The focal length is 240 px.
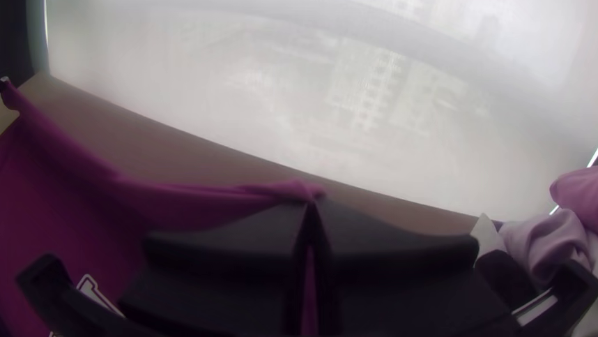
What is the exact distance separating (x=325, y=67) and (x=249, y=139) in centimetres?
15.3

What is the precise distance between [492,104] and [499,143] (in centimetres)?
8.2

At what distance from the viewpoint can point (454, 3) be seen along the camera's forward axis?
0.252 m

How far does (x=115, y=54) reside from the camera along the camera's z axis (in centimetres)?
38.9

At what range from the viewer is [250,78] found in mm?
352

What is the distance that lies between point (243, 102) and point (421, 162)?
0.997 ft

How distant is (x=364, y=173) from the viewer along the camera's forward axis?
31.5cm

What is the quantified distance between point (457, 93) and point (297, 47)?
267 mm

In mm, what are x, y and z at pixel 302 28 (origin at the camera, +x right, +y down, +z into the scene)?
(4, -209, 317)

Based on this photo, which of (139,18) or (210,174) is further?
(139,18)

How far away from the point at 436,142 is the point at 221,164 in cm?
33.3

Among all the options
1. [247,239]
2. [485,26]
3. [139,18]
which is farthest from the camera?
[139,18]

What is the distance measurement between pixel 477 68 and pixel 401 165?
0.686 feet

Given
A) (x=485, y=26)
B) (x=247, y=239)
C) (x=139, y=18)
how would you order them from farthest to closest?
(x=139, y=18) → (x=485, y=26) → (x=247, y=239)

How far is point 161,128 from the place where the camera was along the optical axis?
0.285 meters

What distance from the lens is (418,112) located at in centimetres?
34.0

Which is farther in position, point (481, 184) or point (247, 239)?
point (481, 184)

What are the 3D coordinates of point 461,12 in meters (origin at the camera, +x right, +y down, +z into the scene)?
(0.258, -0.239, 0.254)

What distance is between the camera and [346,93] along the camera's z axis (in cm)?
34.3

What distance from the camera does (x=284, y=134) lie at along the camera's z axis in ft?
1.119

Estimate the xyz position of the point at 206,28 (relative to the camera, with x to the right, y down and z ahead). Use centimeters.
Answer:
(-16.3, -23.1, 33.6)

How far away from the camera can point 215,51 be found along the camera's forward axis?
34.8 centimetres

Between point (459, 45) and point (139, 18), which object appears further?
point (139, 18)
